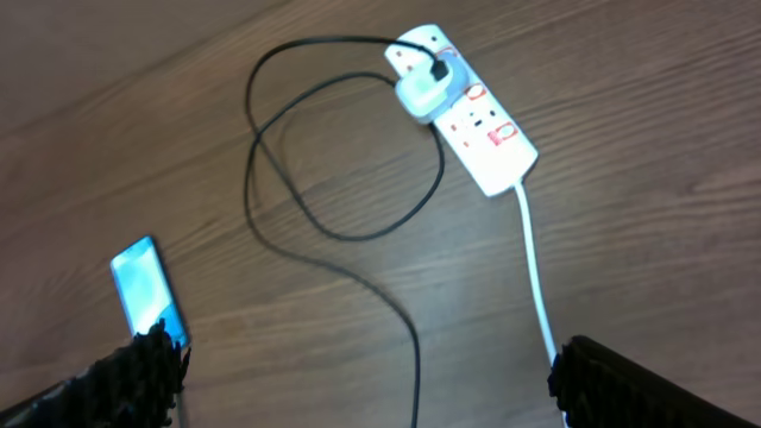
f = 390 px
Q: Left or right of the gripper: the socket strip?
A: right
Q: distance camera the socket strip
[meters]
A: I'd say 0.387 meters.
